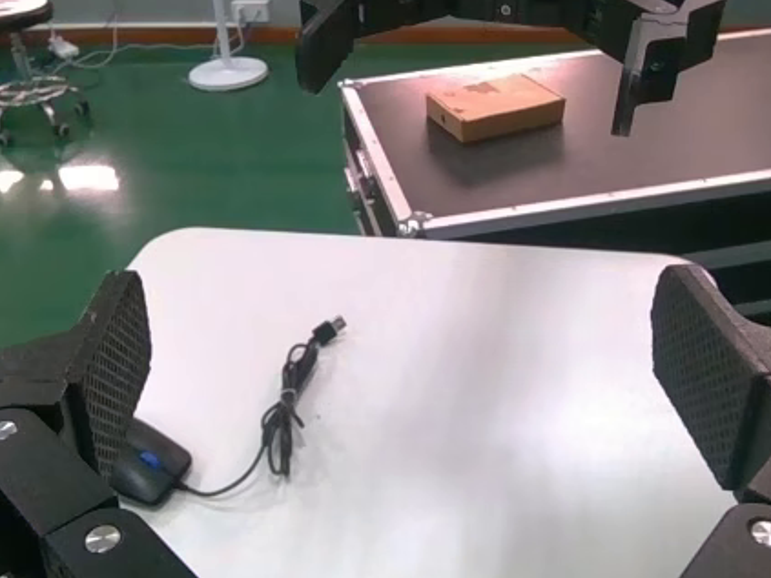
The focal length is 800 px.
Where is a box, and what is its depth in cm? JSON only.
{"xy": [498, 106], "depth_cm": 163.4}
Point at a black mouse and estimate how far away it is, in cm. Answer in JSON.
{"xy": [155, 460], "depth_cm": 58.1}
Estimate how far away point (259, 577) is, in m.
0.513
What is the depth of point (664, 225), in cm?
143.6
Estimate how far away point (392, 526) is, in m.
0.541
